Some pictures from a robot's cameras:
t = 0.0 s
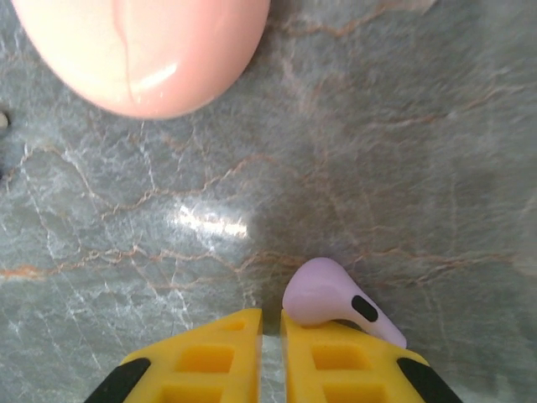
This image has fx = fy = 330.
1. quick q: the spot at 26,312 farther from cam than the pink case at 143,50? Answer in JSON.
{"result": true}
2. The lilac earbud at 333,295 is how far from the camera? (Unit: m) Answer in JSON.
{"result_m": 0.073}
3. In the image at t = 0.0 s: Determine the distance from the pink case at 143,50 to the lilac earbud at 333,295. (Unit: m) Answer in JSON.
{"result_m": 0.061}
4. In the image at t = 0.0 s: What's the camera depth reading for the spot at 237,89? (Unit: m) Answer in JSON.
{"result_m": 0.072}
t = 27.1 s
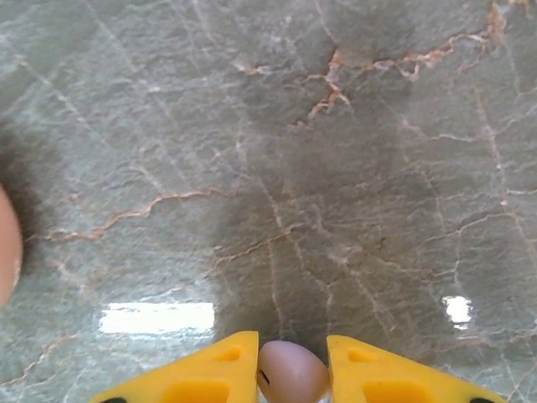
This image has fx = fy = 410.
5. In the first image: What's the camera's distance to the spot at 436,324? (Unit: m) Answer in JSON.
{"result_m": 0.078}
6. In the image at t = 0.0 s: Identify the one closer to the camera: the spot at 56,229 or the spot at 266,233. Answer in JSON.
{"result": "spot at 266,233"}
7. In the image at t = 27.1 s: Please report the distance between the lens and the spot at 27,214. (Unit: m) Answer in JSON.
{"result_m": 0.097}
